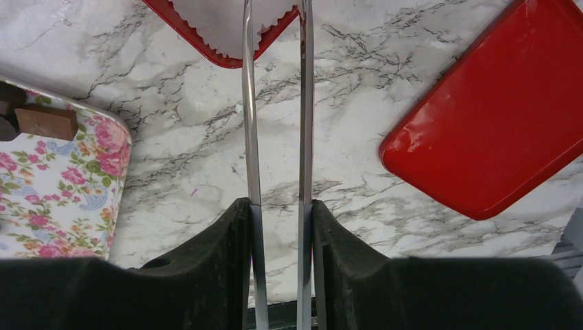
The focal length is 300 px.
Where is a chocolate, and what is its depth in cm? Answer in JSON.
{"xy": [47, 122], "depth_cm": 22.6}
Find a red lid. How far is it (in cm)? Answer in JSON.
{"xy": [489, 135], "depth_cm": 29.0}
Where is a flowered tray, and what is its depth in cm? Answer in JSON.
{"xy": [61, 175], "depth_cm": 27.3}
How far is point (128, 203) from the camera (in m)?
0.305
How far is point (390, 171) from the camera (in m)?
0.298
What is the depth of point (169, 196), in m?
0.303
